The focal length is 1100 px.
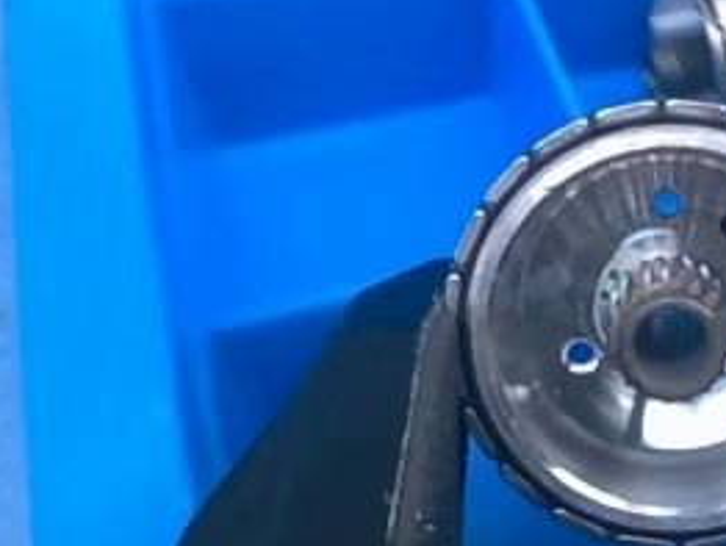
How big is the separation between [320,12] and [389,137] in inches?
0.96

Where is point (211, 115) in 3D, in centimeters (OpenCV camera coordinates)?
(-2.3, -2.5, 17.2)

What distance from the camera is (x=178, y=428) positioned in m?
0.10

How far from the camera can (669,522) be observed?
0.09 m

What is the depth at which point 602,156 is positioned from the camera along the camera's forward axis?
0.306 feet

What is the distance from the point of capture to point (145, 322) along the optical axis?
102 mm

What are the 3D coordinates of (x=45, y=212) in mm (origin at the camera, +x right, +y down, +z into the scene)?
(-30, -6, 111)

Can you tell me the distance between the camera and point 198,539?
0.07m

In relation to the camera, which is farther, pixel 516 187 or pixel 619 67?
pixel 619 67

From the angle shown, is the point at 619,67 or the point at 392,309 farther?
the point at 619,67

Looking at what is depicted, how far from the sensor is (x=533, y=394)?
0.10m

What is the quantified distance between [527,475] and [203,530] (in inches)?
1.35

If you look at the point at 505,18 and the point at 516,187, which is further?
the point at 505,18

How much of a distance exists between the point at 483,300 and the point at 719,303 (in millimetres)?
21

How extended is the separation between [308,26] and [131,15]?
0.04 metres

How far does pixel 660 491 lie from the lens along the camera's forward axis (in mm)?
92

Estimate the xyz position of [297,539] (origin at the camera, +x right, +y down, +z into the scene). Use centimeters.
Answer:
(-0.4, 1.6, 6.8)

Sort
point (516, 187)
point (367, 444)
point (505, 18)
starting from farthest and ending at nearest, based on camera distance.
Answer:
point (505, 18) → point (516, 187) → point (367, 444)

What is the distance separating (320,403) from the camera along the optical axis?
0.08 m

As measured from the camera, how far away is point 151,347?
100 millimetres

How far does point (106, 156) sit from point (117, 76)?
0.01 meters

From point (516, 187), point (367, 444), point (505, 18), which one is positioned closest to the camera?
point (367, 444)
